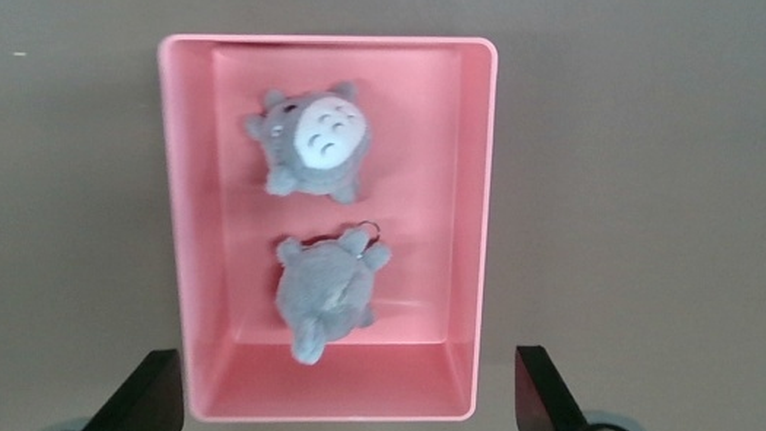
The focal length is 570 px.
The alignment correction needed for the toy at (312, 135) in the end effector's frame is 43 mm to the left and 40 mm up.
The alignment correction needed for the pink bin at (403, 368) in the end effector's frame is 31 mm to the right and 190 mm down.
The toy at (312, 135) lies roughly 292 mm from the fingertips.
